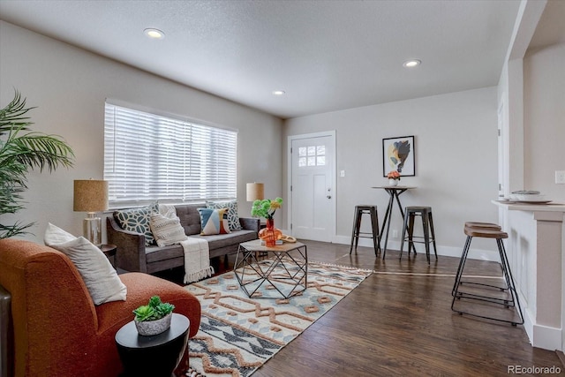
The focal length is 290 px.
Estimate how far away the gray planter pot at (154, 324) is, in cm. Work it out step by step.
Edges: (134, 321), (173, 314)
Physical span ≈ 17.7 cm
Apparent span = √((173 - 134)² + (321 - 314)²) = 40 px
Depth = focal length × physical span / apparent span = 290 × 17.7 / 40 = 128.3 cm
